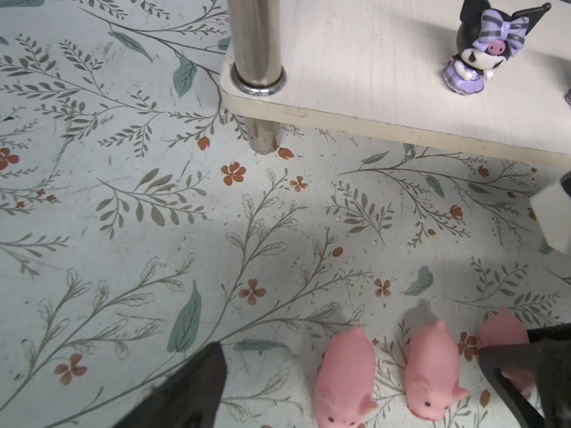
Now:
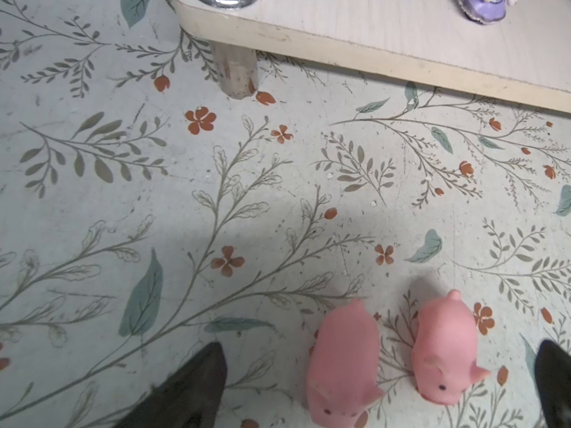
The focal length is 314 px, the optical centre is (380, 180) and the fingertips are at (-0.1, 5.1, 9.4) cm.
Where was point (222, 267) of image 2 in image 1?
[248, 297]
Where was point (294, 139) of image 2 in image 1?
[308, 188]
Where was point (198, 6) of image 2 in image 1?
[239, 95]
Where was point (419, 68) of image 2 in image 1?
[410, 134]
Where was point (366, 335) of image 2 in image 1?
[364, 357]
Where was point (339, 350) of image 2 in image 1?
[340, 368]
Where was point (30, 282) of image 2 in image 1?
[102, 307]
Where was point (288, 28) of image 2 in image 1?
[307, 108]
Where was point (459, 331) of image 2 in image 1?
[443, 355]
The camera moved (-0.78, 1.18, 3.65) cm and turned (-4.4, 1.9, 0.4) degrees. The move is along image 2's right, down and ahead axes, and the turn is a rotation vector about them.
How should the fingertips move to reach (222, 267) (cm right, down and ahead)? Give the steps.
In image 1: (248, 297)
Lens distortion: small
Corrected for the turn = (248, 297) rotated by (4.4, -1.9, -0.4) degrees = (240, 273)
Shift in x = 240 − 222 = 18 px
Pixels from centre = 240 − 380 = -140 px
Depth = (focal length × move right − pixels from centre × move ahead) ÷ shift = (314 × (-0.78) − (-140) × 3.65) ÷ 18 = (-244.92 − (-511)) ÷ 18 = 266.08 ÷ 18 = 14.8 cm
Right of the camera ≈ -7.4 cm
Down from the camera ≈ 3.8 cm
From the fingertips = (right, down, depth) − fingertips = (-7.4, 3.8, 14.8) − (-0.1, 5.1, 9.4) = (-7.3, -1.3, 5.4) cm
Between the fingers? no
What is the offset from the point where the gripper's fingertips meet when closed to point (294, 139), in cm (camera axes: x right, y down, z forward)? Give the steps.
In image 1: (308, 188)
Lens distortion: small, but non-square pixels can throw off triangulation
Depth by eye ≈ 19.5 cm
Right of the camera ≈ -5.3 cm
Down from the camera ≈ -2.4 cm
From the fingertips = (right, down, depth) − fingertips = (-5.3, -2.4, 19.5) − (-0.1, 5.1, 9.4) = (-5.2, -7.5, 10.1) cm
Between the fingers? no
